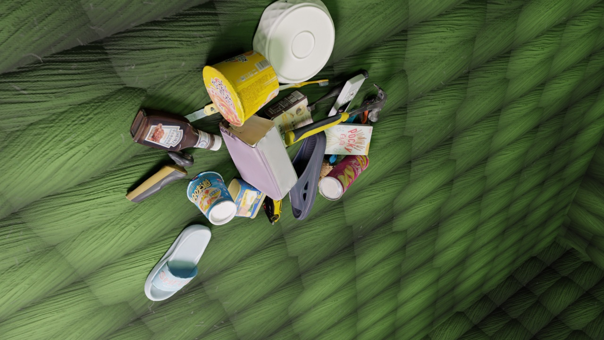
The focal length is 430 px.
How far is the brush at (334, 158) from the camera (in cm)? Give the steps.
Edge pixels: (357, 116), (319, 180)
Real size across the line of sight: about 21.4 cm
Size in pixels = sqrt((357 - 319)^2 + (180 - 116)^2) = 74 px
Distance from the camera = focal length * real size / size in pixels = 430 * 21.4 / 74 = 124.4 cm
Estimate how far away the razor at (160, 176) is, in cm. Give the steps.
Edge pixels: (186, 152), (137, 202)
Real size across the line of sight: about 15.5 cm
Size in pixels = sqrt((186 - 137)^2 + (202 - 152)^2) = 70 px
Distance from the camera = focal length * real size / size in pixels = 430 * 15.5 / 70 = 95.2 cm
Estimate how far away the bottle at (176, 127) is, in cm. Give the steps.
Edge pixels: (131, 124), (221, 143)
Real size across the line of sight: about 19.8 cm
Size in pixels = sqrt((221 - 131)^2 + (143 - 124)^2) = 92 px
Distance from the camera = focal length * real size / size in pixels = 430 * 19.8 / 92 = 92.5 cm
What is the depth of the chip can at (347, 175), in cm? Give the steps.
Edge pixels: (365, 155), (327, 199)
Real size across the line of sight: about 16.3 cm
Size in pixels = sqrt((365 - 327)^2 + (199 - 155)^2) = 58 px
Distance from the camera = focal length * real size / size in pixels = 430 * 16.3 / 58 = 120.8 cm
